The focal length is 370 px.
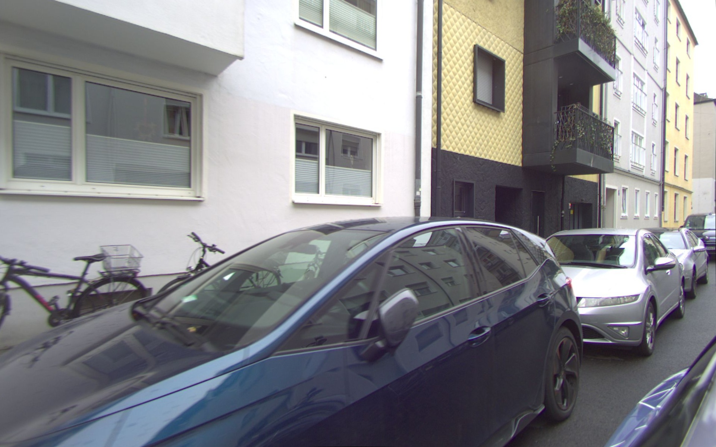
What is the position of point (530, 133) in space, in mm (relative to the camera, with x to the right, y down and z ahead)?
(5366, -2507, 11177)

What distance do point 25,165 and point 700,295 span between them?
11.3m

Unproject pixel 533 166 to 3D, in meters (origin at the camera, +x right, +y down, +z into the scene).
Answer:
(5.47, -1.54, 11.22)

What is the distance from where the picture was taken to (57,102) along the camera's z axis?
6.17 m

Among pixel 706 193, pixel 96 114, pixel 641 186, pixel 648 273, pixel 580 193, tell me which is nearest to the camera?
pixel 648 273

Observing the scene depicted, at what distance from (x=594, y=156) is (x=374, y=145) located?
742 centimetres

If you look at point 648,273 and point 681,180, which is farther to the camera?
point 681,180

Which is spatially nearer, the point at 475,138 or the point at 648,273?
the point at 648,273

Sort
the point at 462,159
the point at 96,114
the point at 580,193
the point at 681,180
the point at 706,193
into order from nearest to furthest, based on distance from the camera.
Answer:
1. the point at 96,114
2. the point at 462,159
3. the point at 580,193
4. the point at 681,180
5. the point at 706,193

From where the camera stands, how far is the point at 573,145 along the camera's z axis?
999 centimetres

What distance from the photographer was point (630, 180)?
60.5 feet

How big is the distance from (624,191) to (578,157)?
35.2 feet

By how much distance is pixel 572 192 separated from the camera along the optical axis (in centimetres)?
1351

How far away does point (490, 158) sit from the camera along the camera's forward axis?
383 inches

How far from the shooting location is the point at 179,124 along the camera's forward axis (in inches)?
219

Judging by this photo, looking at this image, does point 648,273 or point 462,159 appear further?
point 462,159

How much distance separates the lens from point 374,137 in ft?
23.4

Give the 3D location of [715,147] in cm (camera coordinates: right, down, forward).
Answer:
(4060, -772, 4150)

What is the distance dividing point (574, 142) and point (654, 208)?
17.0m

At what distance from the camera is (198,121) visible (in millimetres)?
4946

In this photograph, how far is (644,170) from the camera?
66.9ft

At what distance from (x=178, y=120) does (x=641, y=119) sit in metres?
23.1

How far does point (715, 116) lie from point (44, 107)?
58.6 m
